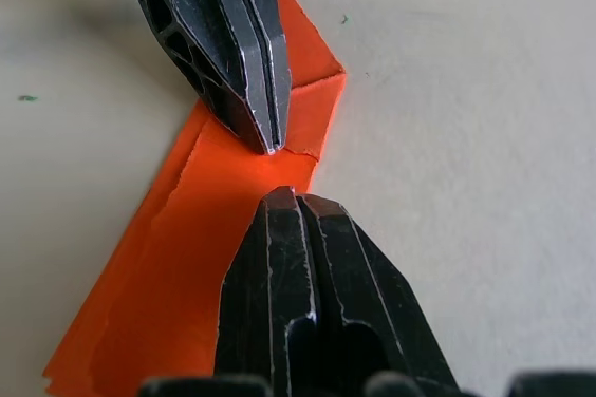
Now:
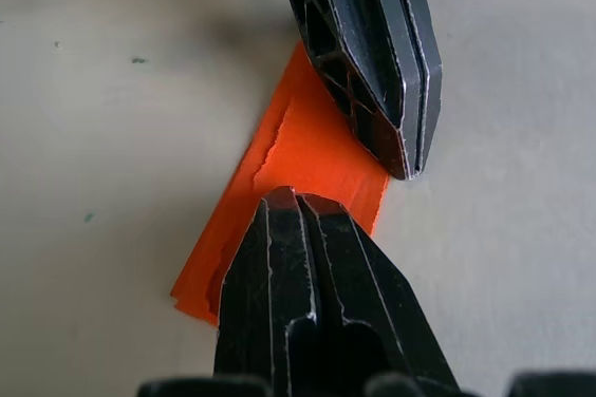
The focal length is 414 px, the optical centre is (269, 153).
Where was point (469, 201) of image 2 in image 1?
hidden
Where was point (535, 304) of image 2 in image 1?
hidden
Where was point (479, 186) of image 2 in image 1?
hidden
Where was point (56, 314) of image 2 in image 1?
out of view
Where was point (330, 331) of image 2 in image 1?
on the gripper
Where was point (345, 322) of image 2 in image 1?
on the gripper
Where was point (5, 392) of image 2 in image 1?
out of view
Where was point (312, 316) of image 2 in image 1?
on the gripper
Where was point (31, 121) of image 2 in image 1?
out of view
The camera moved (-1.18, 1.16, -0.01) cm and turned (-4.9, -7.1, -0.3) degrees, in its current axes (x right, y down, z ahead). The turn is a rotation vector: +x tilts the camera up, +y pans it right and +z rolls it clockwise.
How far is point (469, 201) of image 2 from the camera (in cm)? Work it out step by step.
In image 1: hidden, so can't triangulate
Depth by eye: about 11.7 cm
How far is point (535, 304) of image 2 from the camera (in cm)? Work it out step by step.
In image 1: hidden, so can't triangulate
Depth by eye: about 10.6 cm
